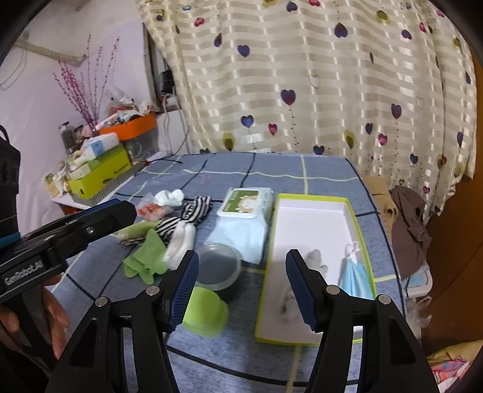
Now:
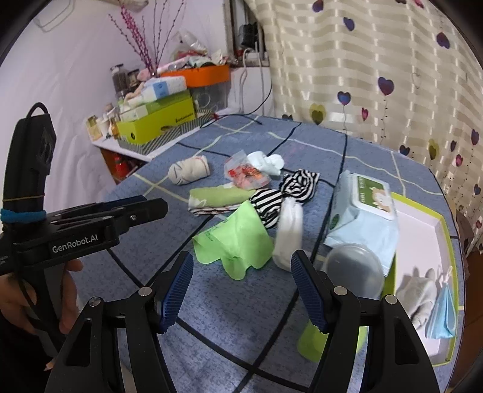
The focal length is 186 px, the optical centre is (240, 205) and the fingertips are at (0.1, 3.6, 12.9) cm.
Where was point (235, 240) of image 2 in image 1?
[147, 258]
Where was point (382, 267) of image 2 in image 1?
[242, 258]
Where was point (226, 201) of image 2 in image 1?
[143, 232]
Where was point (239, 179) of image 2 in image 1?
[147, 215]
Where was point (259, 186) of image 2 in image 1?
[159, 217]
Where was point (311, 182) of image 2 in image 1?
[198, 205]
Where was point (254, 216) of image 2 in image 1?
[158, 239]
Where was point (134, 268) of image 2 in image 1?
[89, 288]
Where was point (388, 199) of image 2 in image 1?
[257, 202]
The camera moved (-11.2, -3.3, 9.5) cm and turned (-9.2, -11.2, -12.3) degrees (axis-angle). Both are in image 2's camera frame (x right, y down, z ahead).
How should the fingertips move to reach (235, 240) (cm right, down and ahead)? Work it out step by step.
Same point in image 1: (147, 258)
Lens distortion: too large to triangulate
Depth ~ 23.5 cm
Right of the camera = (x - centre x) * depth / focal length = (235 - 240) * 23.5 / 186 = -0.6 cm
Down from the camera = (y - centre y) * depth / focal length = (240 - 205) * 23.5 / 186 = 4.4 cm
From the fingertips = (right, down, depth) - fingertips = (-0.6, 4.4, 23.5) - (0.1, 3.6, 12.9) = (-0.7, 0.8, 10.6) cm
Between the fingers? no
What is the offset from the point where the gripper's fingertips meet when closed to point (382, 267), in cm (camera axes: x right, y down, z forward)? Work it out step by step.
Same point in image 1: (242, 258)
Lens distortion: too large to triangulate
Depth ~ 14.2 cm
Right of the camera ~ 14.5 cm
Down from the camera ~ 6.4 cm
From the fingertips = (right, down, depth) - fingertips = (14.5, 6.4, 14.2) - (0.1, 3.6, 12.9) = (14.4, 2.8, 1.3) cm
Between the fingers? no
